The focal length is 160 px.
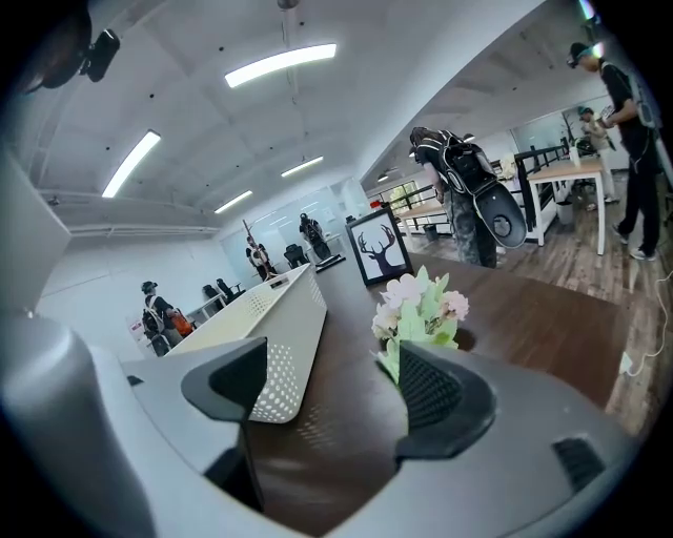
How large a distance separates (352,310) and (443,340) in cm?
27.7

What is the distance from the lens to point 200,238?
418.9cm

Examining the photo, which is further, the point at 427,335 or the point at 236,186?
the point at 236,186

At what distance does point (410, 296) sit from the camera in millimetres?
193

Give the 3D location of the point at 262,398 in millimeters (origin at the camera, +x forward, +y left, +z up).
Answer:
(140, 81, -153)

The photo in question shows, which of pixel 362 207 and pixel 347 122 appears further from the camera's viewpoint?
pixel 362 207

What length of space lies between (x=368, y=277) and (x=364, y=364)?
294mm

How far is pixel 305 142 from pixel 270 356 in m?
5.285

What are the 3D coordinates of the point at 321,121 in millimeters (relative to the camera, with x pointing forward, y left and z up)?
(3184, 312, 3592)

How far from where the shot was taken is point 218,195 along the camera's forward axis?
4.244m

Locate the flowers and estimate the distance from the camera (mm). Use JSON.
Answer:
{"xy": [421, 310], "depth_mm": 187}

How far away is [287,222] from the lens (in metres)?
4.898

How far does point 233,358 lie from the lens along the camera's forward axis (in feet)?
0.179

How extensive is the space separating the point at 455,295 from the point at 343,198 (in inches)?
206.30

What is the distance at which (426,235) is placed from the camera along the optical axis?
2832 mm

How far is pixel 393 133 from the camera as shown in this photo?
2.519 metres

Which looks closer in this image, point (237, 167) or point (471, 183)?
point (471, 183)

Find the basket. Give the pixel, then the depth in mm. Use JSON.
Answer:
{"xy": [277, 329], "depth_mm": 210}

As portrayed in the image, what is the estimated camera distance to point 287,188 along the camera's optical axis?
4785mm
